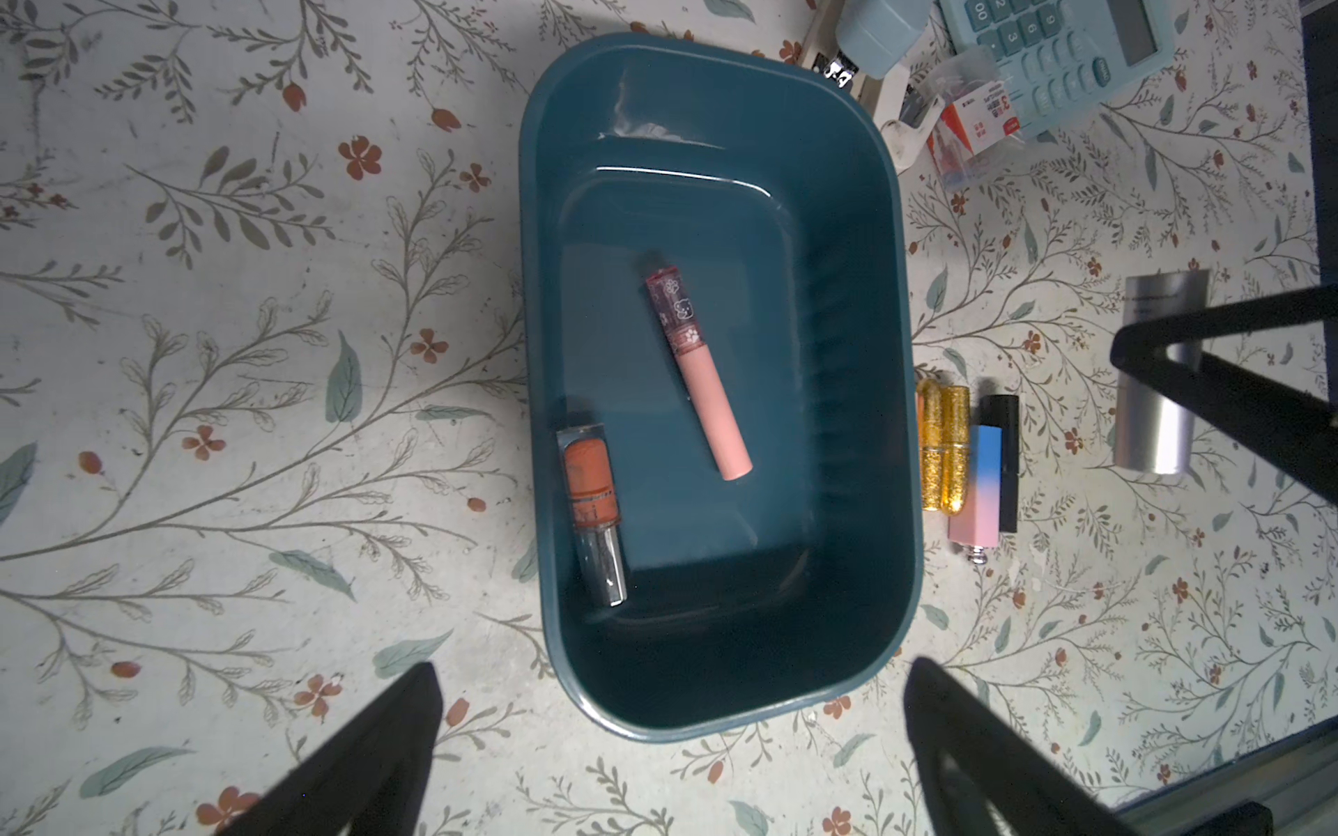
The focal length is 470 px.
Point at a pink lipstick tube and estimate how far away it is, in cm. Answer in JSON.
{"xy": [697, 377], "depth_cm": 22.8}
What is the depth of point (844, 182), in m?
0.230
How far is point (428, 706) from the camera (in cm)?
9.0
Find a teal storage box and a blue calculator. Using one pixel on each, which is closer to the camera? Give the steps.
Teal storage box: at (831, 361), depth: about 25.0 cm
Blue calculator: at (1049, 49), depth: about 31.4 cm
Depths: 25.0 < 31.4
Closer: teal storage box
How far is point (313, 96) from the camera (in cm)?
19.6
